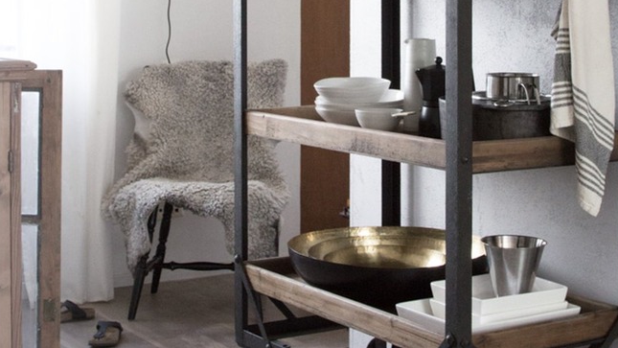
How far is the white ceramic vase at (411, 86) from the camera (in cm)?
285.5
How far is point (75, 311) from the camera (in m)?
4.043
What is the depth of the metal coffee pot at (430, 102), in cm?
256.8
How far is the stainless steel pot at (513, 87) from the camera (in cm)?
248.8
